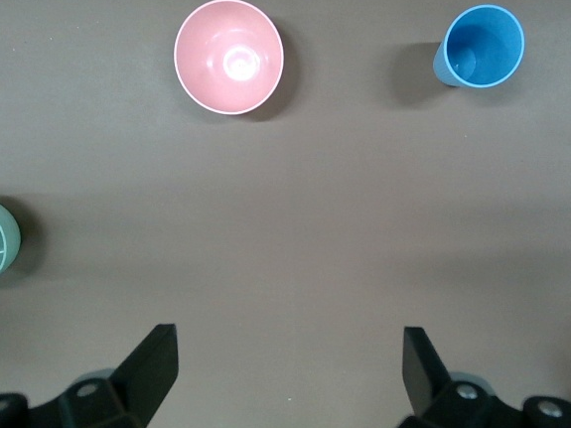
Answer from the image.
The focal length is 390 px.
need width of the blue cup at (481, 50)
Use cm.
About 8.7 centimeters.
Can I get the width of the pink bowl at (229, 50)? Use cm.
About 13.3 centimeters.
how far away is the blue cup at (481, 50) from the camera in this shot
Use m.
About 0.476 meters.
